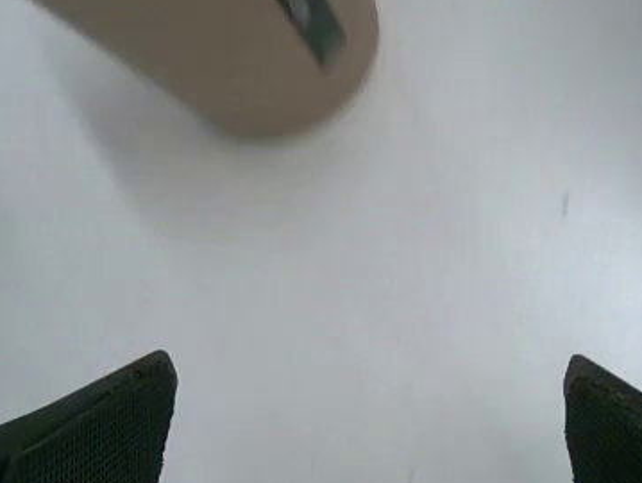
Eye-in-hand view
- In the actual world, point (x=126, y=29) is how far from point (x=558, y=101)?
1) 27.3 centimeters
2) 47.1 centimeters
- 1
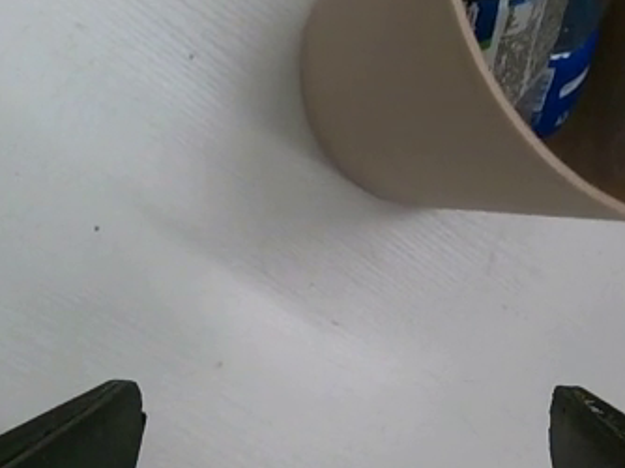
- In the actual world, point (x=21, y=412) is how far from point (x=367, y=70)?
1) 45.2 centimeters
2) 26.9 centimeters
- 2
